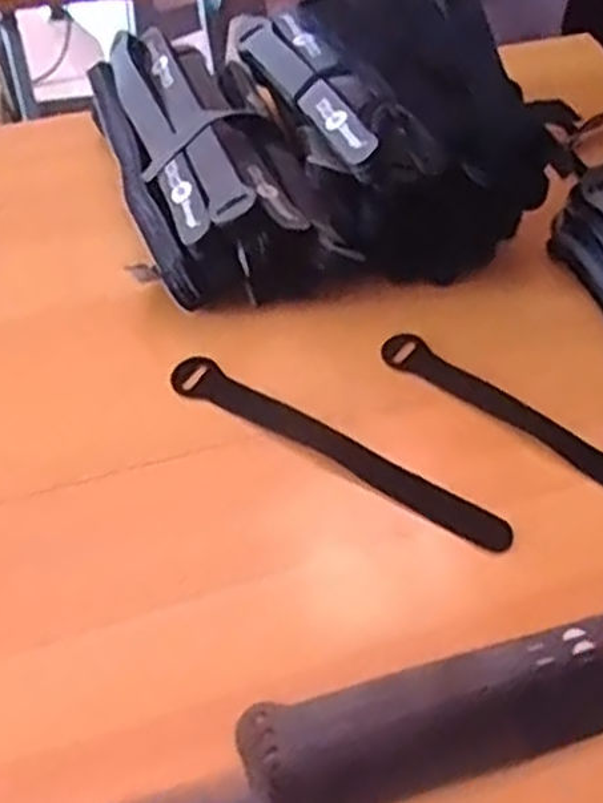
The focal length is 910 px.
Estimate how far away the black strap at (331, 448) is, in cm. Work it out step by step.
Edges: (176, 368), (513, 539)
Actual span: about 19.7 cm
Span in pixels = sqrt((513 - 176)^2 + (539 - 368)^2) = 378 px
Distance from the camera = focal length * actual span / span in pixels = 910 * 19.7 / 378 = 47.4 cm
